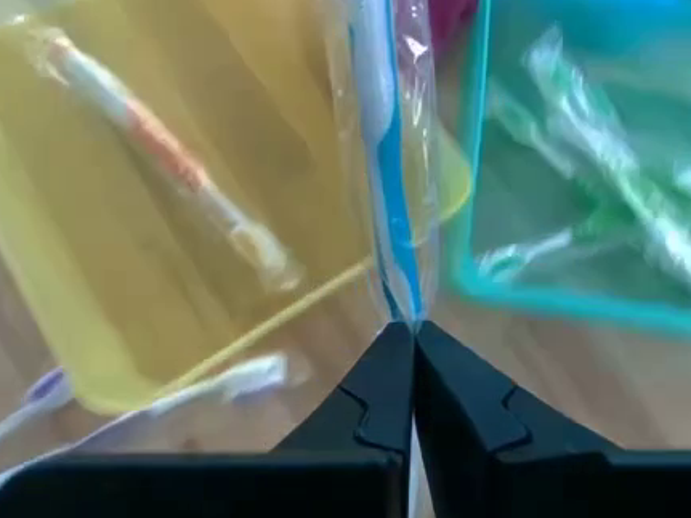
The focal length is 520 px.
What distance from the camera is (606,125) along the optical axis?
0.314 metres

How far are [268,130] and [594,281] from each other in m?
0.206

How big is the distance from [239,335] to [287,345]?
0.082 ft

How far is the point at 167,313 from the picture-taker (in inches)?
10.53

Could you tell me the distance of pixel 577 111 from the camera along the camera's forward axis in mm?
313

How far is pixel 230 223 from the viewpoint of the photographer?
274mm

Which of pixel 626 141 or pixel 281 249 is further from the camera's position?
pixel 626 141

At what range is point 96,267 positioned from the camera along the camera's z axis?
0.270 meters

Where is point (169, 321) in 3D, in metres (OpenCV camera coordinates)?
(-0.089, 0.031, 0.266)

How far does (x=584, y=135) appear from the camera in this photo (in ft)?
0.996

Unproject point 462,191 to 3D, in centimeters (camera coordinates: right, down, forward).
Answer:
(5.3, -3.0, 23.2)

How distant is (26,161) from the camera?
0.280 metres

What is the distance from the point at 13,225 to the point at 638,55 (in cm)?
37.6

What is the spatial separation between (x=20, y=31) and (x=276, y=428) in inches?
10.41

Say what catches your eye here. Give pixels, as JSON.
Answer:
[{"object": "blue-accented toothbrush", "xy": [387, 153]}]

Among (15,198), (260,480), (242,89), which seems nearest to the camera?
(260,480)

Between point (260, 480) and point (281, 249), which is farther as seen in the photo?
point (281, 249)

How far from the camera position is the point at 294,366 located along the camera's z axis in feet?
0.880
